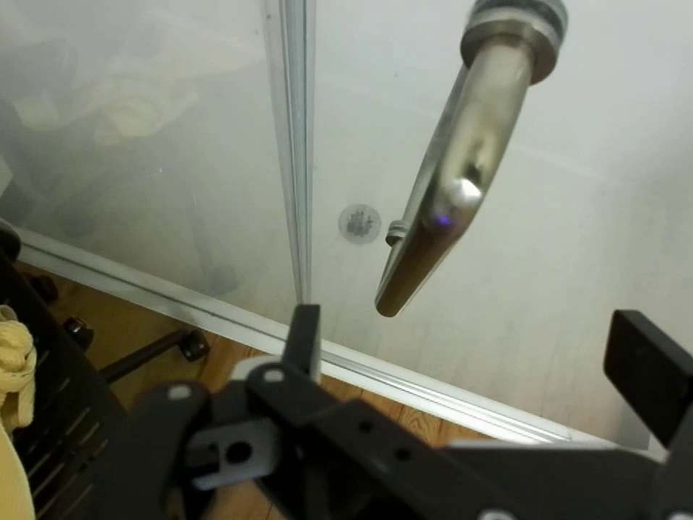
Camera distance of the handle @ (458, 172)?
approximately 0.17 m
depth of the point at (593, 383)
approximately 1.23 m
is the point at (414, 362) further away than 3 m from cam
Yes or no?
no
